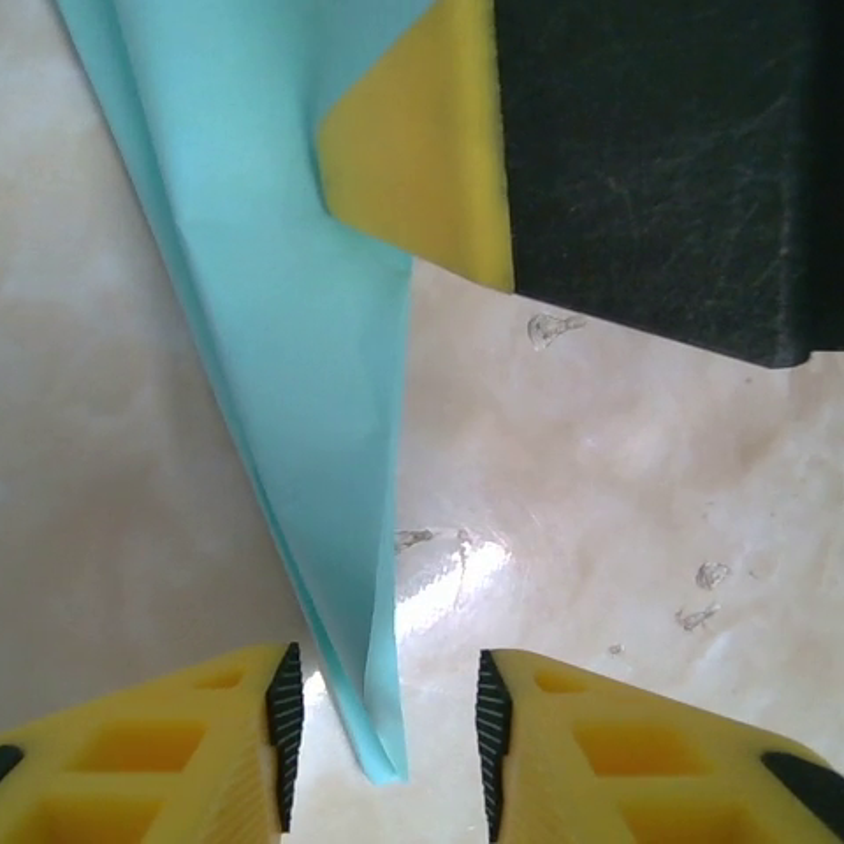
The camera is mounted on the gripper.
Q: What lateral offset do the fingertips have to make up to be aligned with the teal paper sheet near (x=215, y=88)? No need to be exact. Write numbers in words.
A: Three centimetres to the left
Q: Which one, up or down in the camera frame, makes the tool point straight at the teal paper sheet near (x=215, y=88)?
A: Up
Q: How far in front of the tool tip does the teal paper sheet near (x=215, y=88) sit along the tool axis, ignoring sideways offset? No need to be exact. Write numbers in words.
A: Five centimetres
